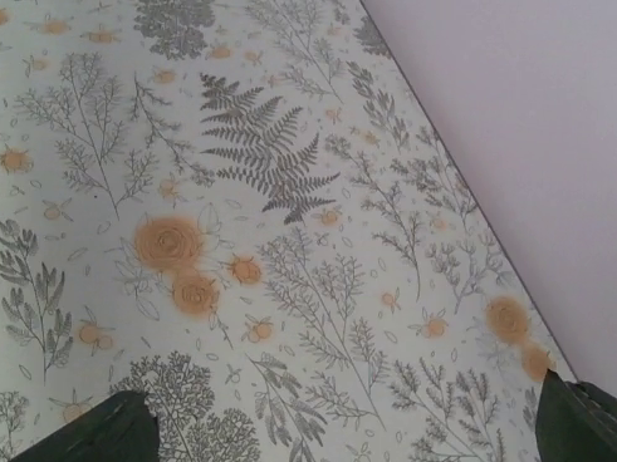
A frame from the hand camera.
[request] What depth does the camera see the spot at (615, 245) at in mm?
[reply] 363 millimeters
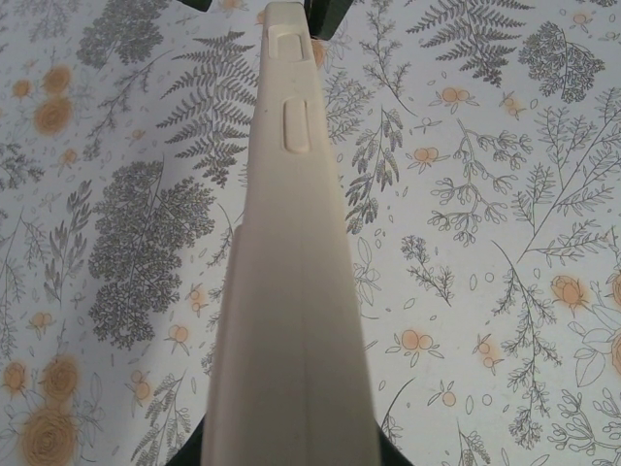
[request] What depth does the camera see the spot at (120, 67) at in mm?
[reply] 385 millimeters
